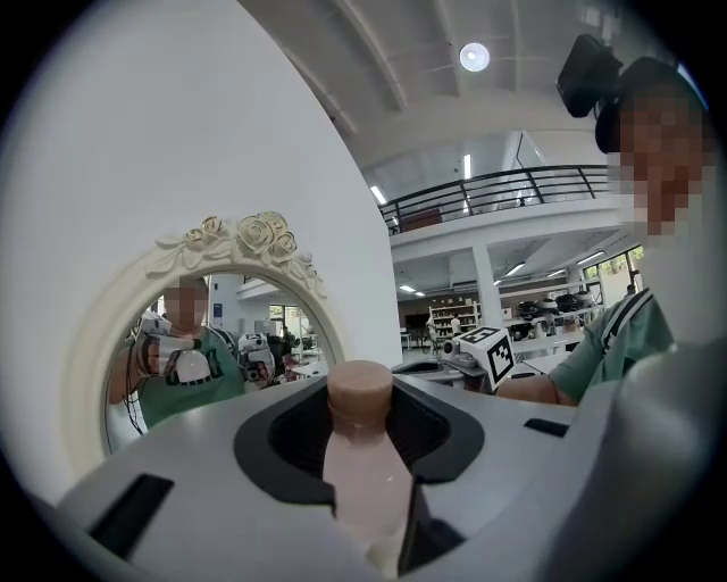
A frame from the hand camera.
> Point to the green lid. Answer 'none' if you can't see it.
none
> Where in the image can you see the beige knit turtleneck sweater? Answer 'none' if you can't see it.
none
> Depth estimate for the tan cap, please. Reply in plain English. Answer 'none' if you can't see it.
It's roughly 8.0 centimeters from the lens.
